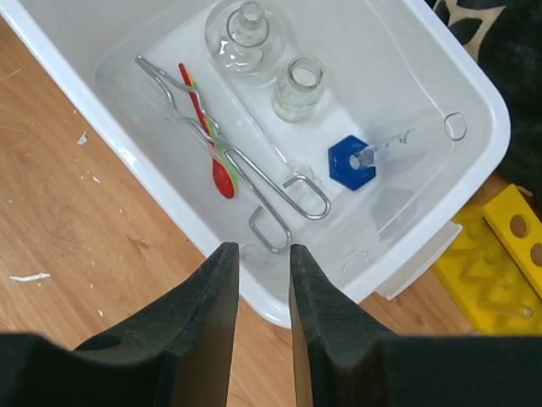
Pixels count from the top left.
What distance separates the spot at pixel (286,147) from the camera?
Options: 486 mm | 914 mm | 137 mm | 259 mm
486 mm
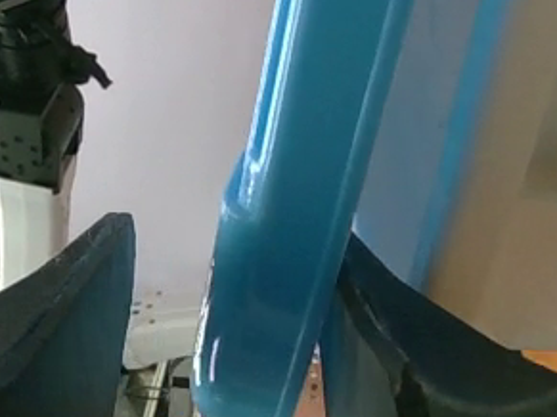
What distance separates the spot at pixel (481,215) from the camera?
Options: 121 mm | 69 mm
121 mm
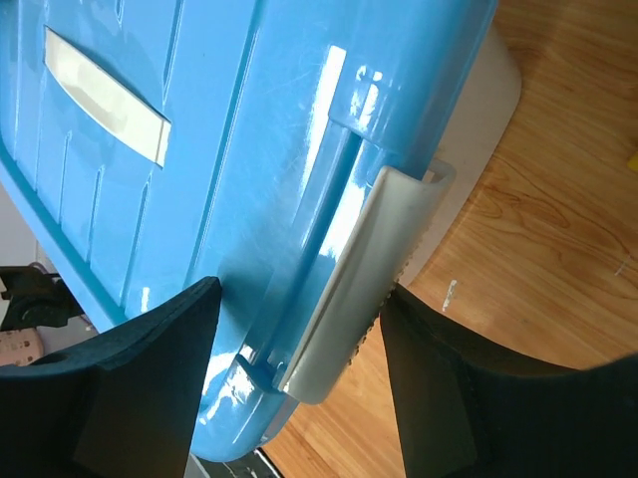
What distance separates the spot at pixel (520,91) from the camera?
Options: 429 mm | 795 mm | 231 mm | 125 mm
231 mm
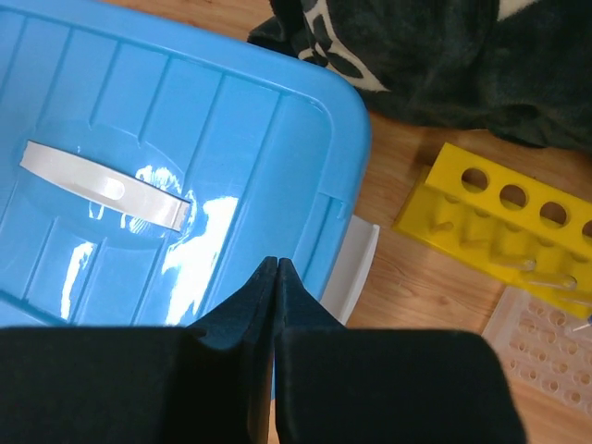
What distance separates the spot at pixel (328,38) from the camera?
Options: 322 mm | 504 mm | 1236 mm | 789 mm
322 mm
